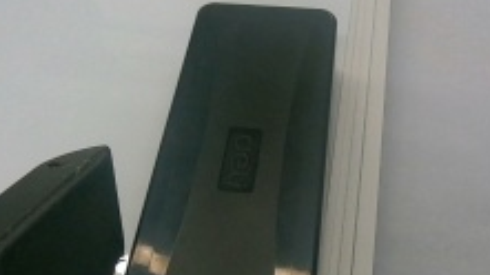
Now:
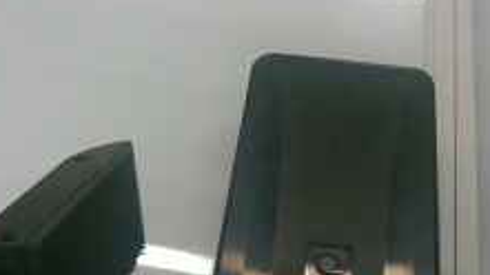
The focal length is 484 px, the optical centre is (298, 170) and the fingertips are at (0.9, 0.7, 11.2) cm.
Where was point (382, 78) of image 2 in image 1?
[294, 18]
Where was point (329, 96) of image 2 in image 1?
[253, 33]
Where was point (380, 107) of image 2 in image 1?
[291, 41]
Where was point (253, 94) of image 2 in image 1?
[195, 38]
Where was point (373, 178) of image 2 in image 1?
[281, 88]
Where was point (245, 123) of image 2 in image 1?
[185, 65]
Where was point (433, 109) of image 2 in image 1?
[334, 40]
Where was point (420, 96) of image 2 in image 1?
[322, 30]
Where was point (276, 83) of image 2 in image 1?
[212, 27]
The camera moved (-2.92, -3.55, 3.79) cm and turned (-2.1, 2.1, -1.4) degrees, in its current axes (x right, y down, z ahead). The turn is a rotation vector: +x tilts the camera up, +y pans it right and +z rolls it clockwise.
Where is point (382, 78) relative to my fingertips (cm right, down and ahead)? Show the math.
Same point in image 1: (294, 18)
Lens distortion: small
With the camera's turn undone = (294, 18) rotated by (2.1, -2.1, 1.4) degrees = (280, -2)
Disparity in x = 280 - 382 = -102 px
Pixels from centre = 280 - 298 = -18 px
Depth = (focal length * move right - pixels from centre * move ahead) / disparity = (484 * (-2.92) - (-18) * 3.79) / (-102) = (-1413.28 - (-68.22)) / (-102) = -1345.06 / (-102) = 13.2 cm
Right of the camera = (x - centre x) * depth / focal length = (382 - 298) * 13.2 / 484 = 2.3 cm
Down from the camera = (y - centre y) * depth / focal length = (78 - 170) * 13.2 / 484 = -2.5 cm
Offset = (right, down, depth) - fingertips = (2.3, -2.5, 13.2) - (0.9, 0.7, 11.2) = (1.4, -3.2, 2.0) cm
Between the fingers? no
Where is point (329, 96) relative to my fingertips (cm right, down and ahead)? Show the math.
Same point in image 1: (253, 33)
Lens distortion: small
With the camera's turn undone = (253, 33) rotated by (2.1, -2.1, 1.4) degrees = (238, 12)
Disparity in x = 238 - 329 = -91 px
Pixels from centre = 238 - 298 = -60 px
Depth = (focal length * move right - pixels from centre * move ahead) / disparity = (484 * (-2.92) - (-60) * 3.79) / (-91) = (-1413.28 - (-227.4)) / (-91) = -1185.88 / (-91) = 13.0 cm
Right of the camera = (x - centre x) * depth / focal length = (329 - 298) * 13.0 / 484 = 0.8 cm
Down from the camera = (y - centre y) * depth / focal length = (96 - 170) * 13.0 / 484 = -2.0 cm
Offset = (right, down, depth) - fingertips = (0.8, -2.0, 13.0) - (0.9, 0.7, 11.2) = (-0.1, -2.7, 1.8) cm
Between the fingers? no
